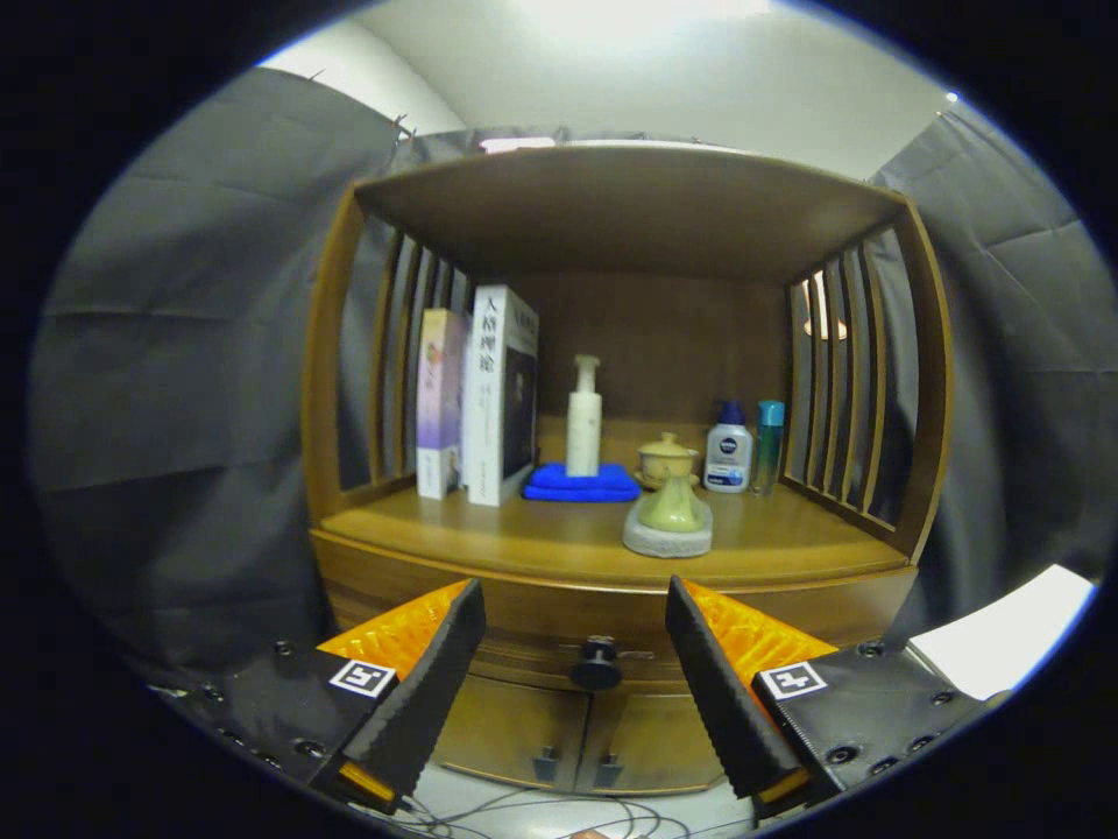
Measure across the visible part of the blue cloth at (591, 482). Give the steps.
True size ≈ 12.4 cm
Edges: (528, 481), (636, 483)
Apparent size = √((636 − 528)² + (483 − 481)²) = 108 px
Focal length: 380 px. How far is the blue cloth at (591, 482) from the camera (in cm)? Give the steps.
Distance from the camera = focal length × true size ÷ apparent size = 380 × 12.4 ÷ 108 = 43.6 cm
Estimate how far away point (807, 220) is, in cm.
29.9
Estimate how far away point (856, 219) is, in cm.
26.2
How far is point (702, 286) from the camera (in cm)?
55.0
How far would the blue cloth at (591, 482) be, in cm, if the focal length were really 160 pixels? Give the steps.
Distance from the camera = focal length × true size ÷ apparent size = 160 × 12.4 ÷ 108 = 18.4 cm
